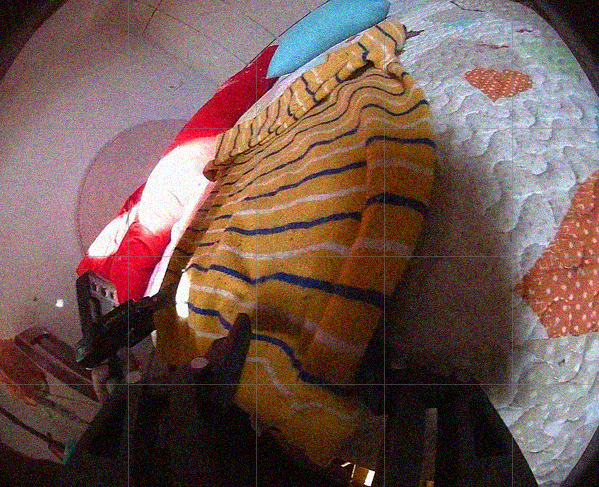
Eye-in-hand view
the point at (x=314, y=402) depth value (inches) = 3.4
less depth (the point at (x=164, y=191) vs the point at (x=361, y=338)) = point at (x=361, y=338)
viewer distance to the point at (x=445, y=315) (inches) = 3.0
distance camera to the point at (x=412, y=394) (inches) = 2.2
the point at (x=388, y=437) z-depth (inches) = 1.8
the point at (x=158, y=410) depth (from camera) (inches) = 2.3
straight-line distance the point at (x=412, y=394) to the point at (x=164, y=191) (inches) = 28.7
